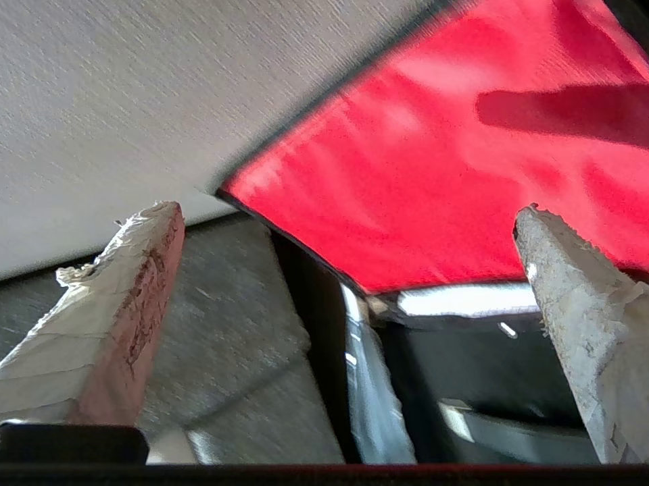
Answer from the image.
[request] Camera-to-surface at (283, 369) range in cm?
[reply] ~71.5 centimeters
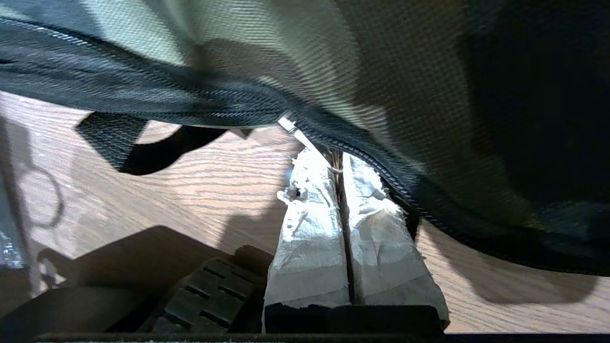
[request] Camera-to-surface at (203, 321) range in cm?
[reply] ~24.8 centimeters
